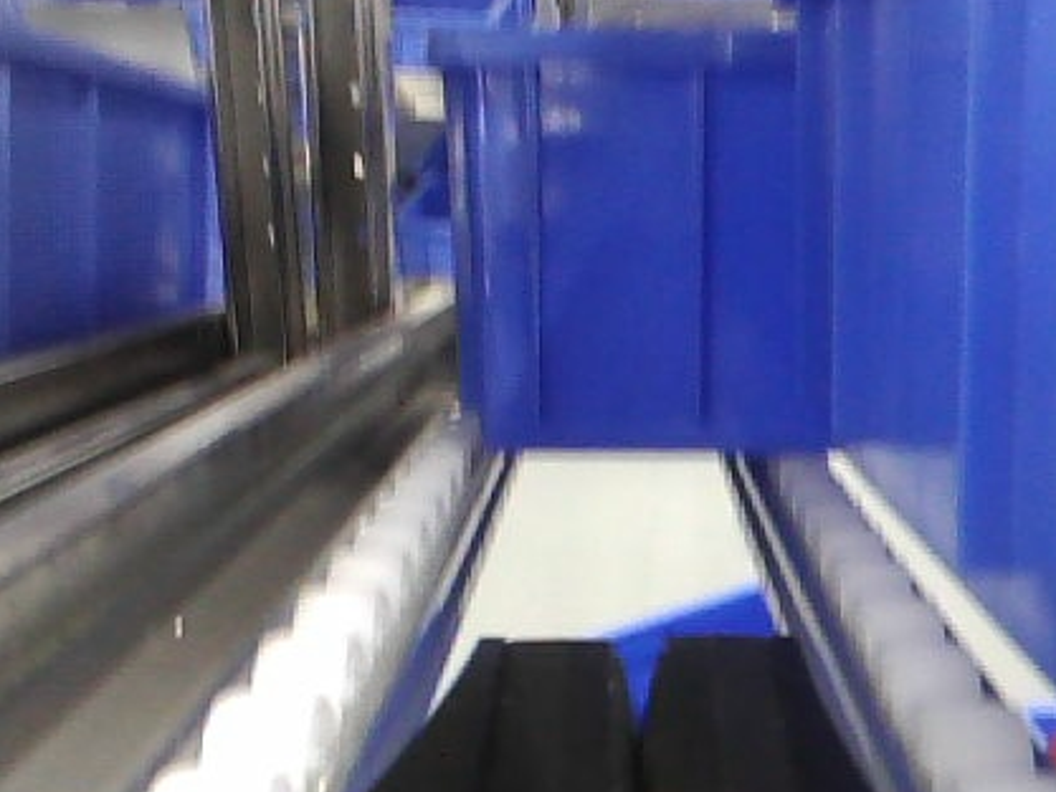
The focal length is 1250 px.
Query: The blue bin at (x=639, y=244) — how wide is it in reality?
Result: Probably around 15.3 centimeters.
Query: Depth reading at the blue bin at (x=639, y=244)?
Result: Roughly 51.9 centimeters from the viewpoint.
